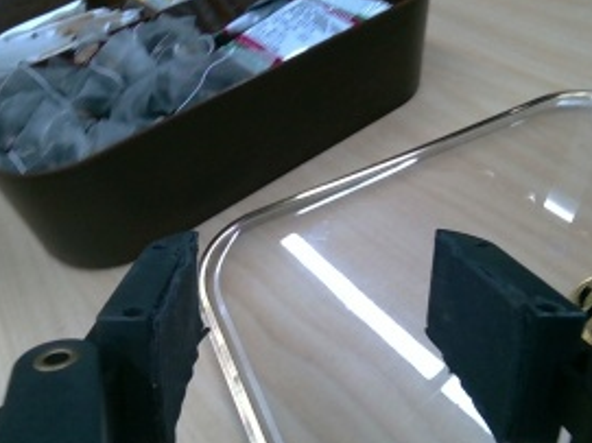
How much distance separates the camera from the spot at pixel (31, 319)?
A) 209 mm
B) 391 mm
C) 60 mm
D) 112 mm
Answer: A
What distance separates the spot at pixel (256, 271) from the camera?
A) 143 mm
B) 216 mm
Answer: B
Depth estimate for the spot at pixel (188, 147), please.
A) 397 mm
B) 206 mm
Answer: B
